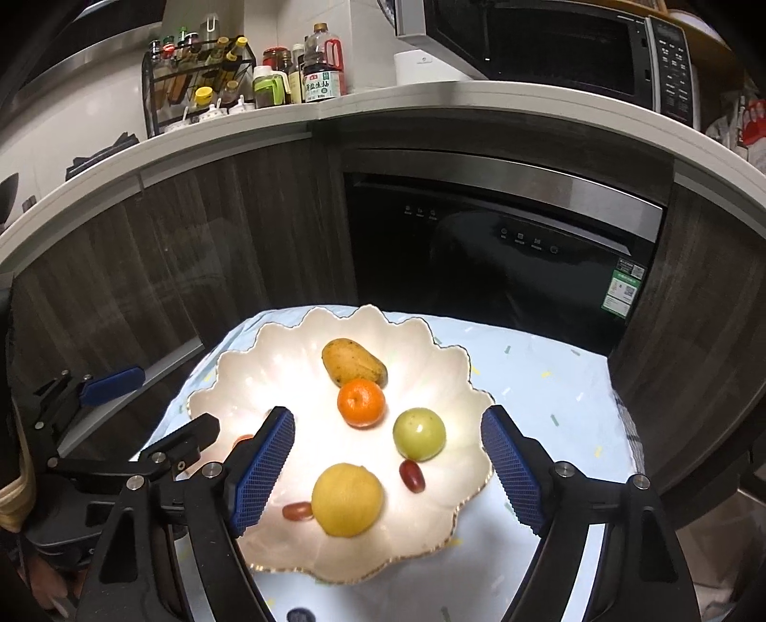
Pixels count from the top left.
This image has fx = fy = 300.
The width of the green fruit at (419, 433) is 46 millimetres.
The yellow citrus at (346, 499) appears at a camera distance of 184 millimetres.
